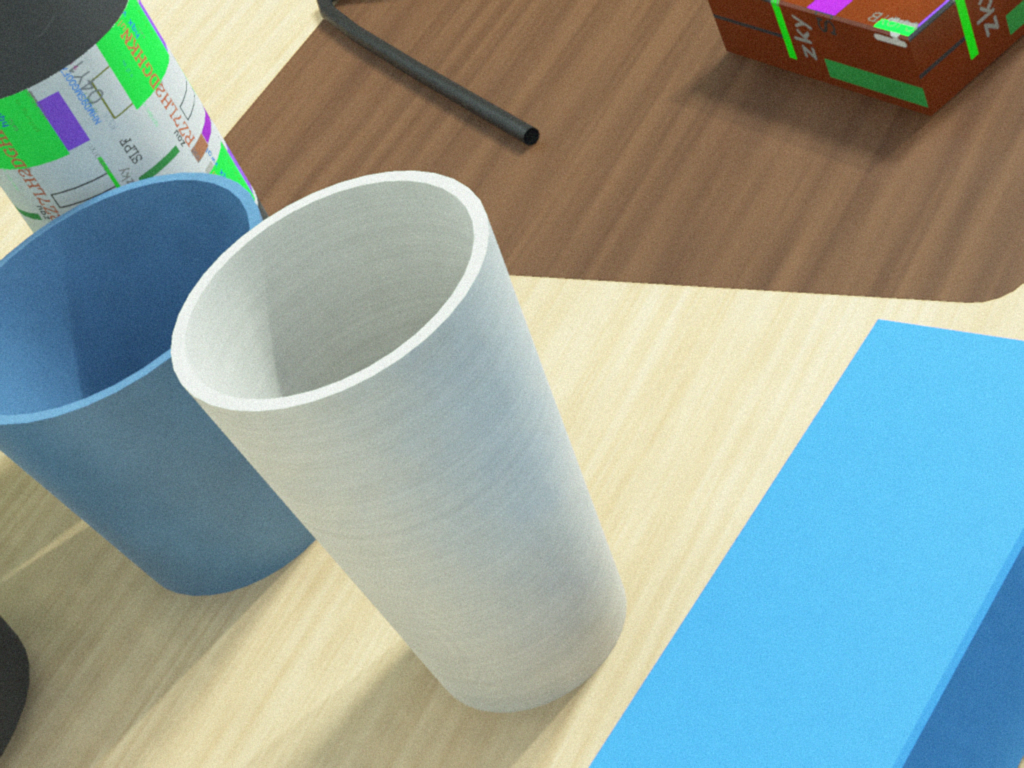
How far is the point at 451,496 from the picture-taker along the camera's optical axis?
1.206 feet

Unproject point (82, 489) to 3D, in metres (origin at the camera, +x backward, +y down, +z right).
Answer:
(-0.453, 0.026, -0.105)

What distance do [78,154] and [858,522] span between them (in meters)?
0.241

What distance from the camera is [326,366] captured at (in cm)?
41.1

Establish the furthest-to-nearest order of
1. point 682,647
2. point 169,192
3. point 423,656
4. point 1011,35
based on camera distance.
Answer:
point 1011,35
point 169,192
point 423,656
point 682,647

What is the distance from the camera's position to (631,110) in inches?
22.76

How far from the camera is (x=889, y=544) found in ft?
1.169

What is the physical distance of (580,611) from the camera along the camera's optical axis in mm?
407

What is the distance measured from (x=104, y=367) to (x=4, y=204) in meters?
0.210

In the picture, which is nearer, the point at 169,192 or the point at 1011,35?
the point at 169,192

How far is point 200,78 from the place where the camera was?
2.322 ft

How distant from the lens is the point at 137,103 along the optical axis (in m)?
0.495

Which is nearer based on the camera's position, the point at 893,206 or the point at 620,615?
the point at 620,615

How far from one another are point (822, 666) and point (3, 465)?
313 mm

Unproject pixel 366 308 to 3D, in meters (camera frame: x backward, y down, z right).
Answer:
(-0.409, -0.017, -0.032)

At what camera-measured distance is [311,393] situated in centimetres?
34.5

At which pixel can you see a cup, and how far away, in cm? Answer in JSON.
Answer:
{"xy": [145, 426], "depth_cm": 43.5}

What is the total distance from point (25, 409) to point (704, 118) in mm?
218
